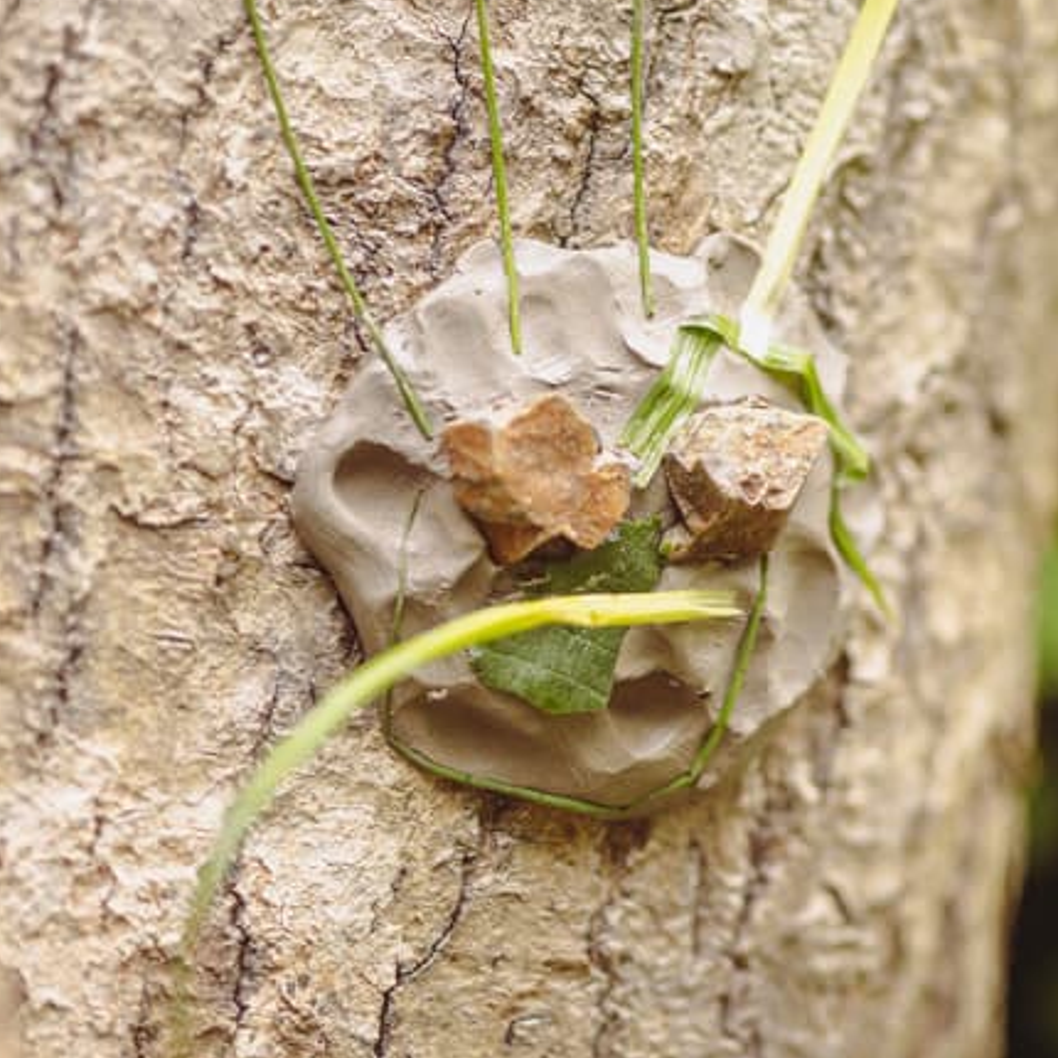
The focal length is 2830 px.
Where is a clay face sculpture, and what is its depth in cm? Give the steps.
Position in the image: (564, 500)
Opposite edges: (441, 281), (722, 771)
Apparent size = √((722 − 441)² + (771 − 281)²) = 565 px
Real size ≈ 7.9 cm
Depth = focal length × real size / apparent size = 2830 × 7.9 / 565 = 39.6 cm
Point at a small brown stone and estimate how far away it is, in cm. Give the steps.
Position in the image: (537, 478)
Opposite edges: (441, 441), (623, 513)
Apparent size = √((623 − 441)² + (513 − 441)²) = 196 px
Real size ≈ 2.6 cm
Depth = focal length × real size / apparent size = 2830 × 2.6 / 196 = 37.5 cm
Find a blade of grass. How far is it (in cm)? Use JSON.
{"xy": [266, 52], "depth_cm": 39.7}
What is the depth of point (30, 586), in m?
0.39
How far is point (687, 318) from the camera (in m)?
0.41
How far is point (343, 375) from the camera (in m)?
0.40
